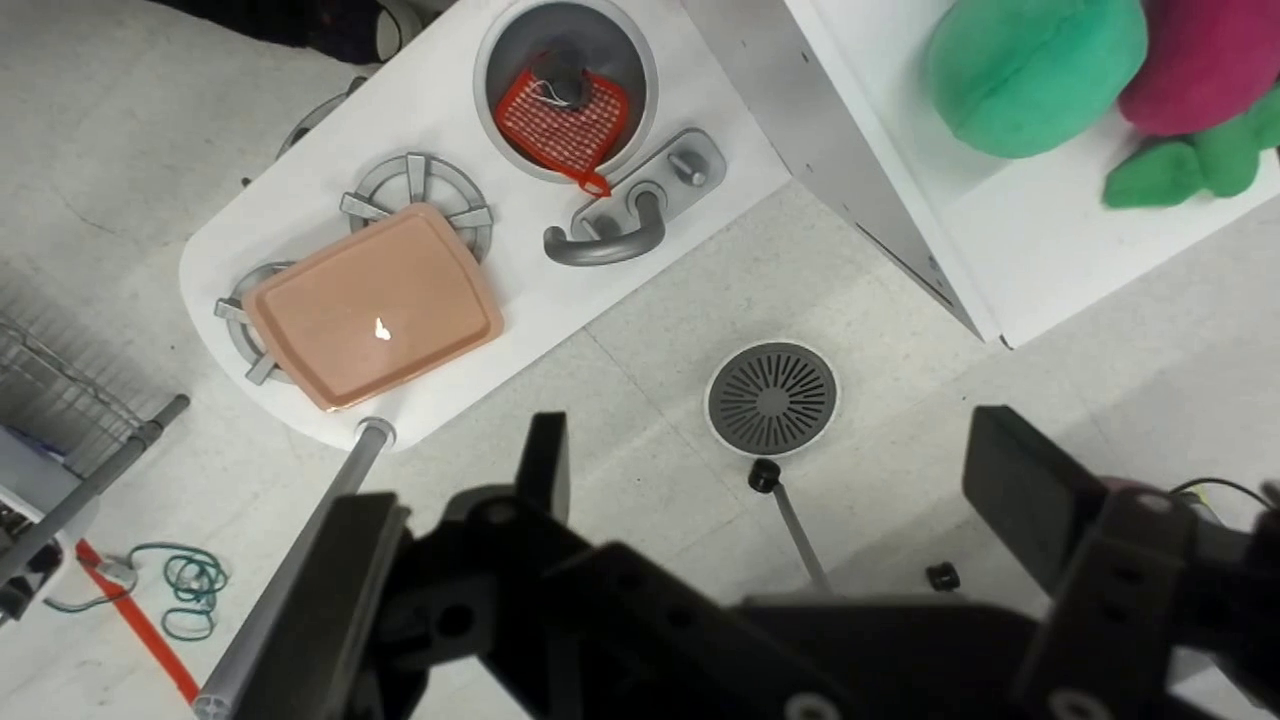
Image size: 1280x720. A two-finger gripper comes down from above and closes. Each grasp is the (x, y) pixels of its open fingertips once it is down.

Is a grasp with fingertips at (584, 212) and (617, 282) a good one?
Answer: Yes

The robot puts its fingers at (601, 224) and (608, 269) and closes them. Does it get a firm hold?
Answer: Yes

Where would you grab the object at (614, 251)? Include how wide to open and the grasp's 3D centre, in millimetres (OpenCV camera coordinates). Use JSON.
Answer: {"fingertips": [[602, 222], [608, 271]], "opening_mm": 38, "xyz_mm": [-26, -88, 570]}

